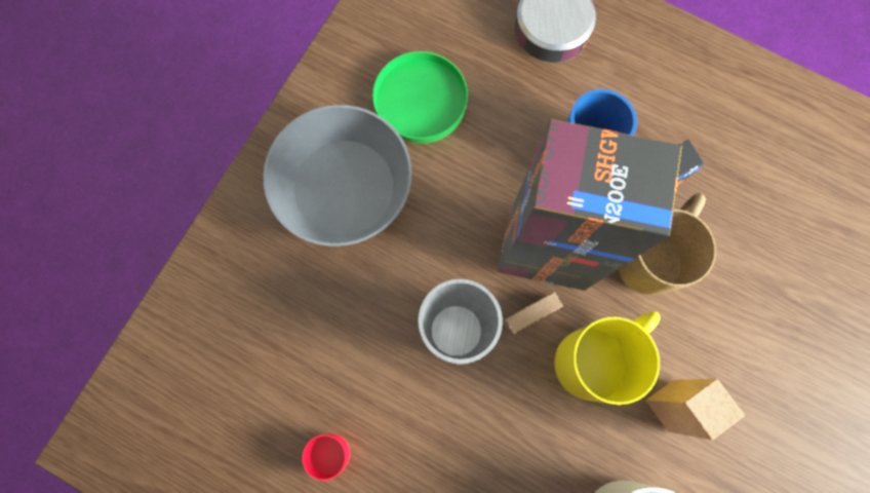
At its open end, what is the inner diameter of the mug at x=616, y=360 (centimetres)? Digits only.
7.1

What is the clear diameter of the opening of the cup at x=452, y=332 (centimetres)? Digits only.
6.6

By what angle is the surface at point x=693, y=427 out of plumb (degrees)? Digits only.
0

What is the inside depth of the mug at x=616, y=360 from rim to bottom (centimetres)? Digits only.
8.7

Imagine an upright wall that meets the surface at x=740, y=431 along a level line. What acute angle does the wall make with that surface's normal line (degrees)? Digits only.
0

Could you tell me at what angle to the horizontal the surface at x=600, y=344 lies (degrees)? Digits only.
0

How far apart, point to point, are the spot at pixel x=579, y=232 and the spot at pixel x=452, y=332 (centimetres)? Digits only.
22.2

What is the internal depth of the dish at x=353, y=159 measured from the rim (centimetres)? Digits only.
4.3

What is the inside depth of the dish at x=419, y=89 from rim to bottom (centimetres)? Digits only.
1.4

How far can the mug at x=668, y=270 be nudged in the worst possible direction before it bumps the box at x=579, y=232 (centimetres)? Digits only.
2.4

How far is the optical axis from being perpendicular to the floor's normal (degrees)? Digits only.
77

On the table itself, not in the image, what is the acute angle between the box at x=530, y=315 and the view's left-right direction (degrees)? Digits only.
29

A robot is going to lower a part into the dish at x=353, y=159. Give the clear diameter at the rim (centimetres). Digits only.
14.3

